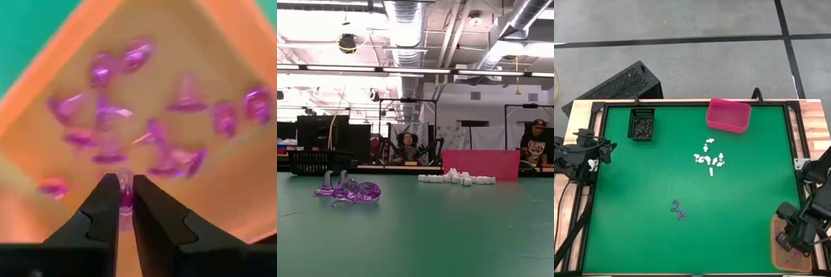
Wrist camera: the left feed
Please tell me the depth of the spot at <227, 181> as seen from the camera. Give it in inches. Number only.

7.6

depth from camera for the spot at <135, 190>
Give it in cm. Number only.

9.0

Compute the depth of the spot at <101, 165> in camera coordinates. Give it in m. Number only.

0.204

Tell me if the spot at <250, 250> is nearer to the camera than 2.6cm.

No

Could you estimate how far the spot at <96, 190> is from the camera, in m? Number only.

0.087

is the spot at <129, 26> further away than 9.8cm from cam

Yes

